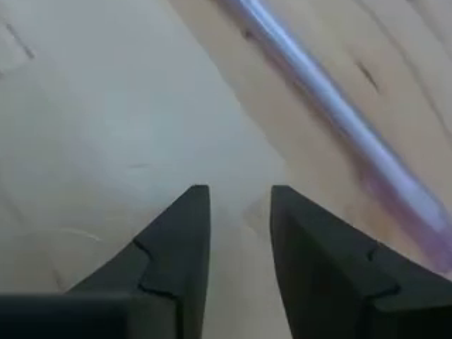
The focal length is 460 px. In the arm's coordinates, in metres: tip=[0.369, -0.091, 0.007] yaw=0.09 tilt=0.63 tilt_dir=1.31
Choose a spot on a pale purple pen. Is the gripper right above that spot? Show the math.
Pale purple pen: pixel (325, 102)
Where the gripper would land: (214, 205)
Offset right in the picture ≈ 0.037 m
Offset up in the picture ≈ 0.034 m
Picture right, in the arm's axes = (cos(yaw), sin(yaw)) = (cos(0.09), sin(0.09)) = (0.996, 0.090)
Picture up, in the arm's axes = (-sin(yaw), cos(yaw)) = (-0.090, 0.996)
Move = offset right × picture right + offset up × picture up = 0.037 × (0.996, 0.090) + 0.034 × (-0.090, 0.996) = (0.034, 0.037) m
New position = tip + move = (0.369, -0.091) + (0.034, 0.037) = (0.403, -0.054) m
Distance to move = √(0.034² + 0.037²) = 0.050 m
Lined up (within 0.02 m)? 0.050 ≥ 0.02, so no
